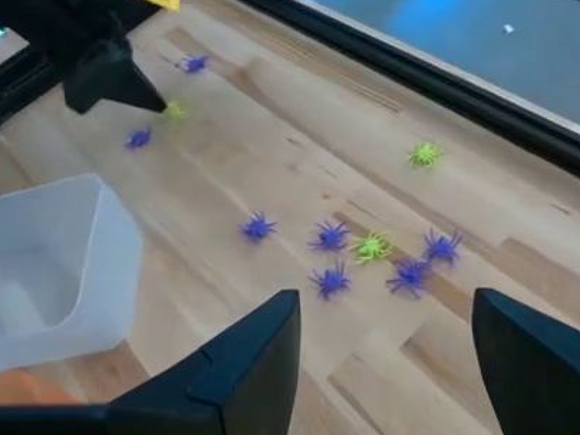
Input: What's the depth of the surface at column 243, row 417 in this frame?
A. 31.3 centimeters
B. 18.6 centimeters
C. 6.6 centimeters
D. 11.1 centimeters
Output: C.
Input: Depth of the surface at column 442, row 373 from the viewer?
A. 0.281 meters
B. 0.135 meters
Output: A.
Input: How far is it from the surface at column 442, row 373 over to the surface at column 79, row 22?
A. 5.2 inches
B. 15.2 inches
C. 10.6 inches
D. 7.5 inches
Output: B.
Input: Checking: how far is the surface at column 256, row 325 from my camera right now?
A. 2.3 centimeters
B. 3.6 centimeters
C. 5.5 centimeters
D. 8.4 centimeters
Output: D.
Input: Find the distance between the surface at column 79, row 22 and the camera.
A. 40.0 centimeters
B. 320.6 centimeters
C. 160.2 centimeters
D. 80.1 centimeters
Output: A.
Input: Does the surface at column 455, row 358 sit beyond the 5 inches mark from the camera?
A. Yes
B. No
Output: A.
